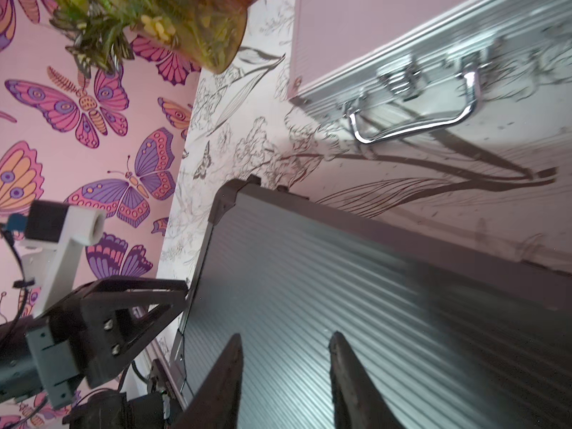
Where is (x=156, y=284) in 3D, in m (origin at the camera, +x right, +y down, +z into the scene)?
(-0.124, 0.062, 0.230)

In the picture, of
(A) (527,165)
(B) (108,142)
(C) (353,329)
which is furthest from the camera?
(B) (108,142)

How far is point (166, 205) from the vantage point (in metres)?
0.701

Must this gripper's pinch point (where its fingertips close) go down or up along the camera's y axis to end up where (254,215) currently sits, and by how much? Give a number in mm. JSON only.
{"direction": "up", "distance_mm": 48}

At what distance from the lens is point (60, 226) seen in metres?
0.196

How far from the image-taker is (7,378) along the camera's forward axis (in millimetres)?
180

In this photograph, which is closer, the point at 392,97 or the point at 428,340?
the point at 428,340

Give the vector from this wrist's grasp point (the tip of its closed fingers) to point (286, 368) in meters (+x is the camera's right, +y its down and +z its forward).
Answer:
(0.000, 0.045, 0.063)

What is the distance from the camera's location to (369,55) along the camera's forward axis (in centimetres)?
18.8

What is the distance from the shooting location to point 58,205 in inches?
7.76

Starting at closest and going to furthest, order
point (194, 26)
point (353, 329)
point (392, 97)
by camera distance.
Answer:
point (353, 329), point (392, 97), point (194, 26)

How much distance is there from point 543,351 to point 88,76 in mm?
783

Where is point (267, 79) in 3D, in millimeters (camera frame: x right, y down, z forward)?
(-31, -208, 394)

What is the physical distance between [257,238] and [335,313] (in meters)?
0.087

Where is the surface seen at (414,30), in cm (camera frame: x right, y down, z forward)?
(8.9, -11.9, 16.5)

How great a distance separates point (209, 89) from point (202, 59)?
6.7cm

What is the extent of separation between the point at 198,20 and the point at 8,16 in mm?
366

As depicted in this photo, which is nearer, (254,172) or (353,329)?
(353,329)

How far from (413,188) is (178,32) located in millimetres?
477

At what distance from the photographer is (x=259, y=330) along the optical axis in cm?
18.3

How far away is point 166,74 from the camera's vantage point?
0.639 meters

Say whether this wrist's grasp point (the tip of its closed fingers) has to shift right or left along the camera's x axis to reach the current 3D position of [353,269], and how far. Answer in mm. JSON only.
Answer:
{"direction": "right", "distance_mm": 38}

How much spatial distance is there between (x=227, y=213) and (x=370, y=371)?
169 millimetres

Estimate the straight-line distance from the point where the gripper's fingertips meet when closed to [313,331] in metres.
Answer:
0.058

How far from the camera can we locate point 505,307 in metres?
0.093

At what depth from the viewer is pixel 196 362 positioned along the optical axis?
24.0cm

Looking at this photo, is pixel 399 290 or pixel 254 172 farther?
pixel 254 172
